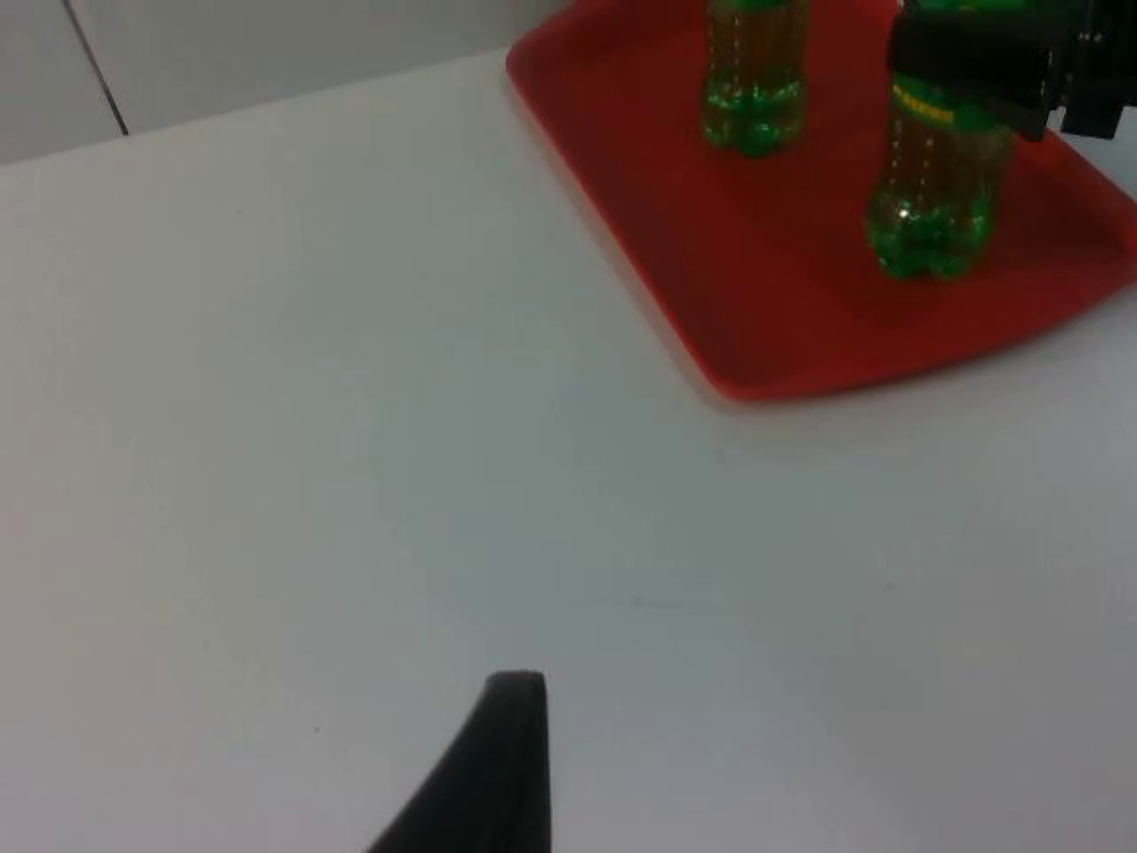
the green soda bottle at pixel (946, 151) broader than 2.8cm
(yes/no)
Yes.
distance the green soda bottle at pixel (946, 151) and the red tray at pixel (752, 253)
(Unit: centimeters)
11.5
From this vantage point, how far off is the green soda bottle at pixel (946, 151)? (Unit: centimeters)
51.4
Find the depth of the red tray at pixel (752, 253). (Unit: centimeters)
59.2
